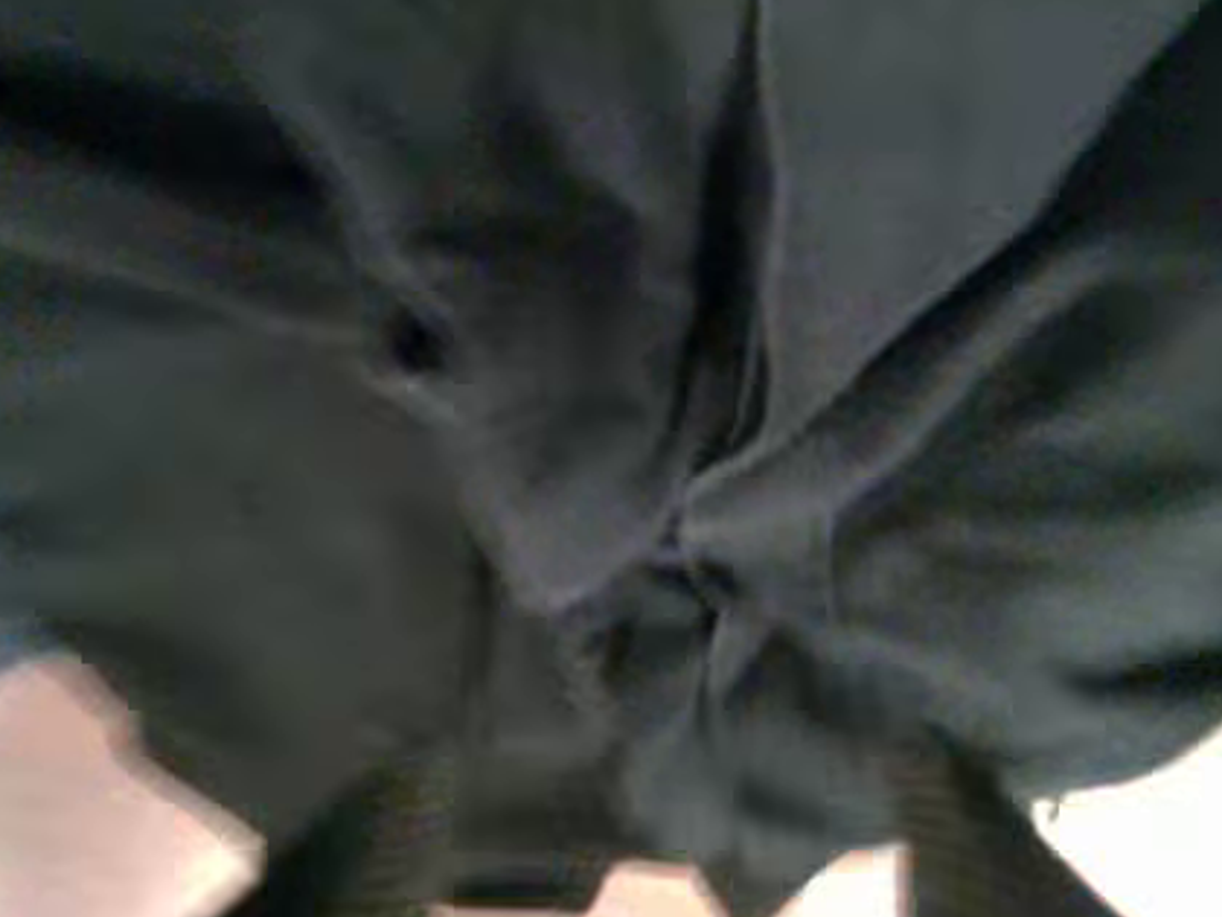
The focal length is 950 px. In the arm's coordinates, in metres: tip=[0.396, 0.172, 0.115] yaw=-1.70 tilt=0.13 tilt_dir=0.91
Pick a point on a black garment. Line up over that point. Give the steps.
Black garment: pixel (670, 356)
Going straight down, the gripper lands at: (674, 533)
Error right in the picture ~ -0.002 m
Error up in the picture ~ 0.028 m
Picture right, in the arm's axes = (cos(yaw), sin(yaw)) = (cos(-1.70), sin(-1.70)) = (-0.129, -0.992)
Picture up, in the arm's axes = (-sin(yaw), cos(yaw)) = (0.992, -0.129)
Move = error right * picture right + error up * picture up = -0.002 * (-0.129, -0.992) + 0.028 * (0.992, -0.129) = (0.028, -0.002) m
Target = tip + move = (0.396, 0.172) + (0.028, -0.002) = (0.424, 0.170) m
Distance to move = sqrt(0.028**2 + (-0.002)**2) = 0.028 m
Lined up already (within 0.02 m)? 0.028 >= 0.02, so no
